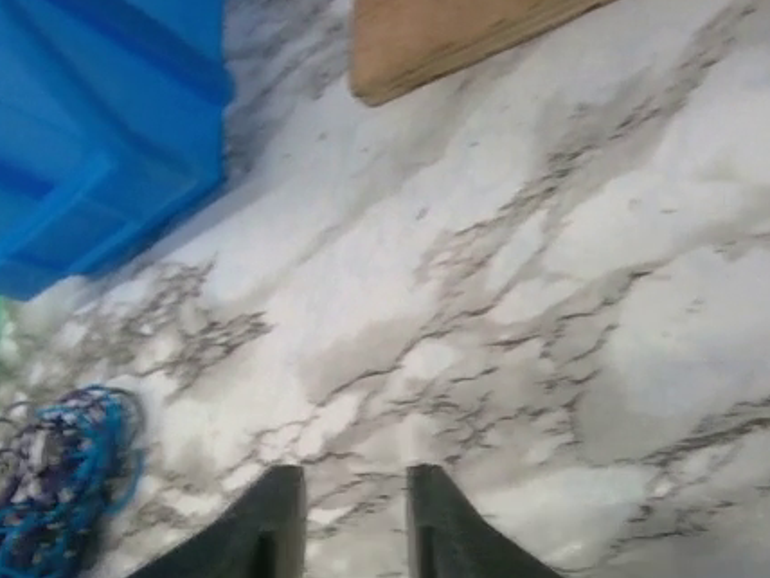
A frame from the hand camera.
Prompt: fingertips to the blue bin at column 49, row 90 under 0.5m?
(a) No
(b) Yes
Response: (b)

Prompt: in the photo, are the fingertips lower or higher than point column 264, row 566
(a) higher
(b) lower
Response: (a)

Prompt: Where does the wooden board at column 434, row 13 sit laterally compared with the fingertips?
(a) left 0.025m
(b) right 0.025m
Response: (b)

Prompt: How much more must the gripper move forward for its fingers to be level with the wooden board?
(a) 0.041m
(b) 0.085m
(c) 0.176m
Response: (c)

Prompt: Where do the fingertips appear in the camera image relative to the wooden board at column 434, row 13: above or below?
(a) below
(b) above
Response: (a)

